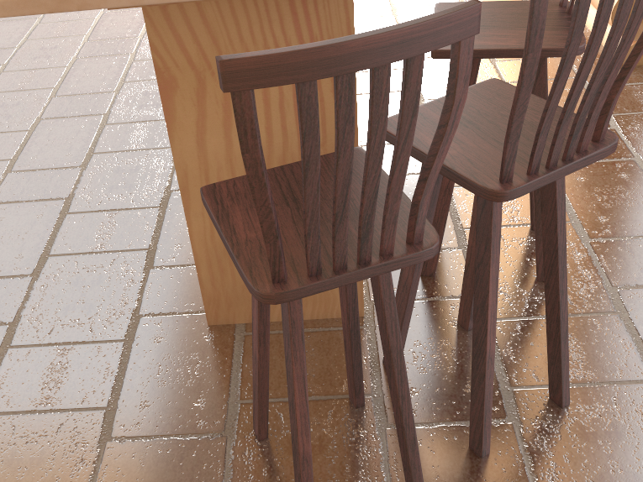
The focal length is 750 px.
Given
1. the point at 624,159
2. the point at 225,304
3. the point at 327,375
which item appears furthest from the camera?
the point at 624,159

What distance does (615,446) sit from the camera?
2056 mm

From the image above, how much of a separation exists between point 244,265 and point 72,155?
2468mm

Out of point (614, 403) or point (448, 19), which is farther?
point (614, 403)

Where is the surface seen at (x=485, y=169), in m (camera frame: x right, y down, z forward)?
(0.35, -0.15, 1.63)

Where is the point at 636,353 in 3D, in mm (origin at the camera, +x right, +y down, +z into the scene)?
(963, 347, 2328)

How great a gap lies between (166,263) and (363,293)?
32.6 inches

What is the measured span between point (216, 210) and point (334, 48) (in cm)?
61

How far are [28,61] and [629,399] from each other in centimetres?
397

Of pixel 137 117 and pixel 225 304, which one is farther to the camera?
pixel 137 117

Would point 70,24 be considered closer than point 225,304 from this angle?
No

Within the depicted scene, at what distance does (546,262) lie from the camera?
1939 mm

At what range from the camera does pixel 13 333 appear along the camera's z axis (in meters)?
2.56

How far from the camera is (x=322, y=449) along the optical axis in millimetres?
2096

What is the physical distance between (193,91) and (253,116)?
1.01 meters

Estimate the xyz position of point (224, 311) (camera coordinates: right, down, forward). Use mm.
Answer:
(-328, 241, 2506)

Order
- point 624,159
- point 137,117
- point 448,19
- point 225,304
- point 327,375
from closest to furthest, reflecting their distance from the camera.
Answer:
point 448,19
point 327,375
point 225,304
point 624,159
point 137,117

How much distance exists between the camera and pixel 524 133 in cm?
174

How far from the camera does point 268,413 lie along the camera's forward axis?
2057mm

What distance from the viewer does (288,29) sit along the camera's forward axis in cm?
194

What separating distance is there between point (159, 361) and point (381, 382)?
2.39 feet

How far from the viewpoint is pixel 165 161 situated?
348cm

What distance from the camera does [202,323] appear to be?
2.55 meters
